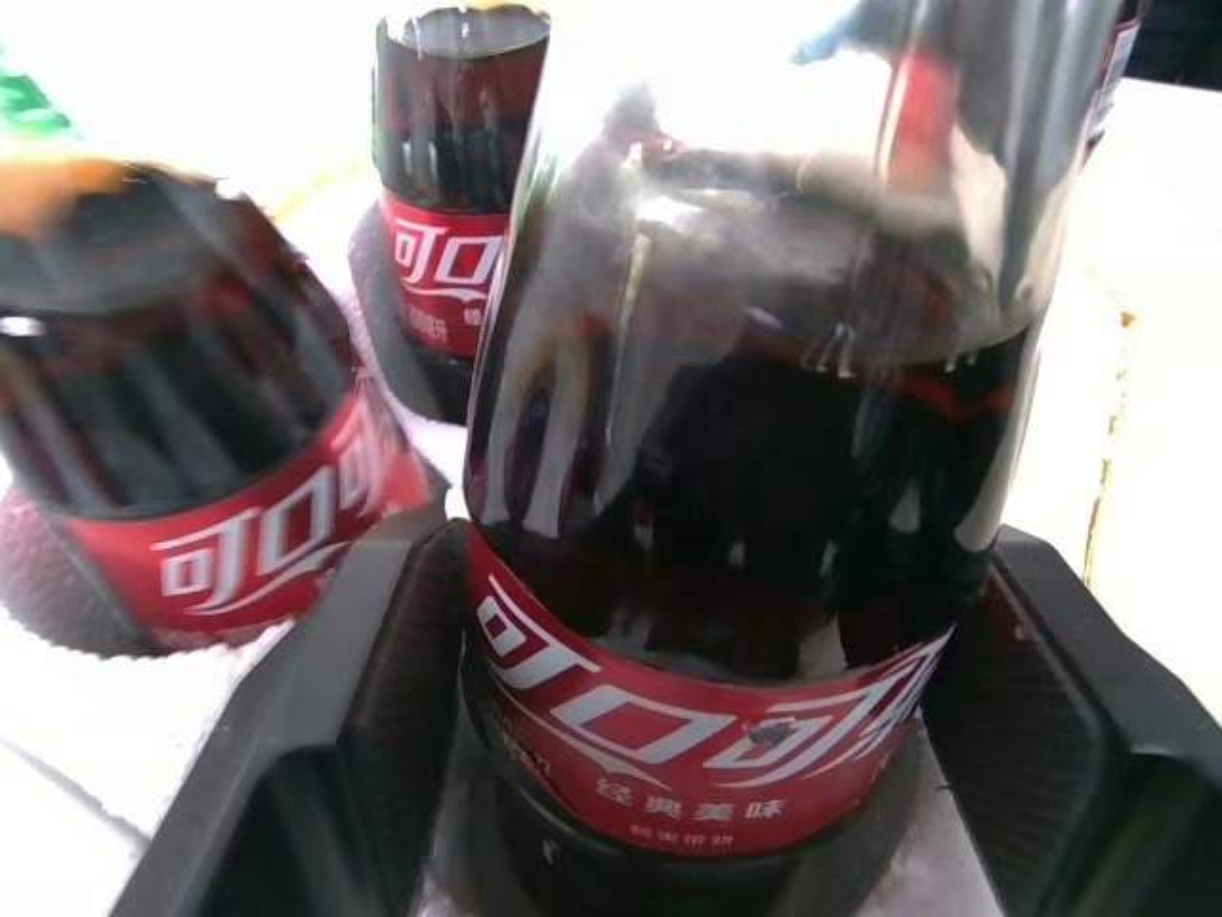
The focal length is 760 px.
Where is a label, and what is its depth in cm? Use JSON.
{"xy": [684, 765], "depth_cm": 6.3}
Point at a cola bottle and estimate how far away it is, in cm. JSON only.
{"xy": [201, 434], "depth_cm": 8.4}
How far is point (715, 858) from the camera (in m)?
0.07
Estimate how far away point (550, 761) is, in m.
0.07
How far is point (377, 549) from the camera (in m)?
0.08
